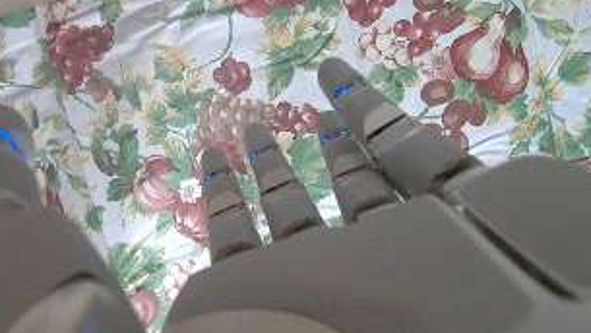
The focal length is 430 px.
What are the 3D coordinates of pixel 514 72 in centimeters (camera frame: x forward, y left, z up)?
(45.4, -20.8, 8.6)

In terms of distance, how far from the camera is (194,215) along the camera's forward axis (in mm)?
535

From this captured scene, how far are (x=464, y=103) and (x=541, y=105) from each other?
6.9 cm

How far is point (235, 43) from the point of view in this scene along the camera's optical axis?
1.541 ft

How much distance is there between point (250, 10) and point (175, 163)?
18.9 centimetres

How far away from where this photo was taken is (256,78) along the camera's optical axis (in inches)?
18.81

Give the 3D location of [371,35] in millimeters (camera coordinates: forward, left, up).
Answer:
(457, -74, 126)

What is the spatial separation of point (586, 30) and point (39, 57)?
1.914 feet

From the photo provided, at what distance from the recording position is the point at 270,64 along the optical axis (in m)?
0.474

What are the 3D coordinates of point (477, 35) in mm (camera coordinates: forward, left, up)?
(450, -174, 120)

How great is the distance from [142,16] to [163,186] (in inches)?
7.43

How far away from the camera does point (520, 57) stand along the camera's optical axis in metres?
0.451

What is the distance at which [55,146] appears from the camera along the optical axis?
509 millimetres

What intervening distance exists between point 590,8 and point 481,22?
0.090 metres

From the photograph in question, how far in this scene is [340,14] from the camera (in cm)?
45.7

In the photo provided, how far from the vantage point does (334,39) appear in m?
0.462

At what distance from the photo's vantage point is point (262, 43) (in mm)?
469

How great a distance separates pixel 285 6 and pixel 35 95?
0.327m
